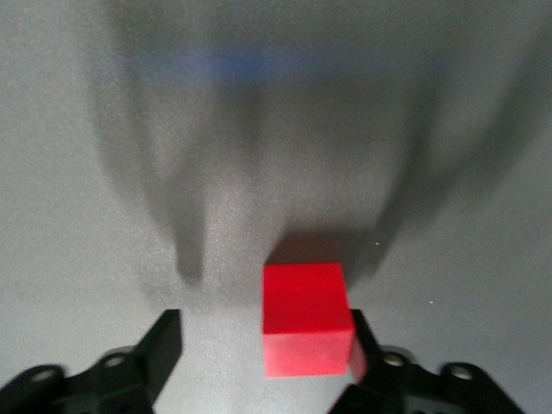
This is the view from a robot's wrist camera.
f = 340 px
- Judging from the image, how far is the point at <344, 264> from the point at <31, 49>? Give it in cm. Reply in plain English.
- In the real scene, the point at <344, 264> and the point at <31, 49> are separated by 13.6 centimeters, point to point.
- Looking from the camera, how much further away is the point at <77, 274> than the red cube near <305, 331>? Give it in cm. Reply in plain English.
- The extra depth of the point at <77, 274> over the red cube near <305, 331> is 3.0 centimeters.
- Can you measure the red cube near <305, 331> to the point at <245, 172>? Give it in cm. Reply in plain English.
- Straight-line distance, the red cube near <305, 331> to the point at <245, 172>: 6.3 centimeters.
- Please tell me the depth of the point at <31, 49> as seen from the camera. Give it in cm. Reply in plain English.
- The point at <31, 49> sits 9.4 centimeters from the camera.
